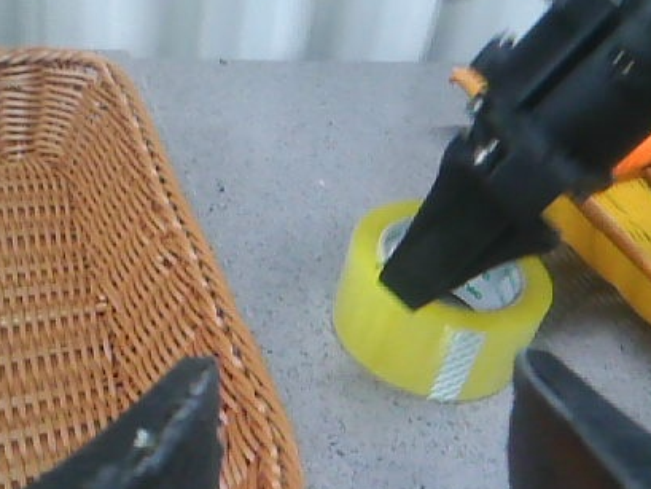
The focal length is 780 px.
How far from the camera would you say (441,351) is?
1.242ft

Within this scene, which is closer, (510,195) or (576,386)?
(576,386)

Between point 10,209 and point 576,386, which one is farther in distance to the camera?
point 10,209

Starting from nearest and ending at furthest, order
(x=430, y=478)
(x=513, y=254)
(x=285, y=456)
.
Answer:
(x=285, y=456), (x=513, y=254), (x=430, y=478)

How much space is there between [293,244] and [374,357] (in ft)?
0.346

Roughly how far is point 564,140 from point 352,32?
46.5 cm

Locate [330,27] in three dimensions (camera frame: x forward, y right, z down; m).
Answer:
(0.706, 0.004, -0.196)

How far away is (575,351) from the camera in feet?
1.474

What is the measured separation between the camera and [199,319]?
32.9cm

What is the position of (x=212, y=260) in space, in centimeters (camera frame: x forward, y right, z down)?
(34.7, -4.9, 0.7)

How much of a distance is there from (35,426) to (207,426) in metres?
0.254

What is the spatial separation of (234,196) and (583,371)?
0.774ft

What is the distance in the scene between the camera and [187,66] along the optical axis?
2.071ft

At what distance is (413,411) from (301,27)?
16.08 inches

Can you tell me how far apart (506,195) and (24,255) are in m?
0.243

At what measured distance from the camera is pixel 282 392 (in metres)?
0.383

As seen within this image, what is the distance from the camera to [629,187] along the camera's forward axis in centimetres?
60.2

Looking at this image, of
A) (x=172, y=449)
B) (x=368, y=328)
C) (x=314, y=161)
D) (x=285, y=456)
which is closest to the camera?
(x=172, y=449)

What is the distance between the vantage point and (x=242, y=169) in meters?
0.529

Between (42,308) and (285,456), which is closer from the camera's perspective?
(285,456)

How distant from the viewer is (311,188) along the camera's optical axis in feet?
1.734

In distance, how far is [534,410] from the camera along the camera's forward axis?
9.9cm

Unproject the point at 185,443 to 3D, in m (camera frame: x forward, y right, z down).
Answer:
(0.090, -0.016, 0.022)
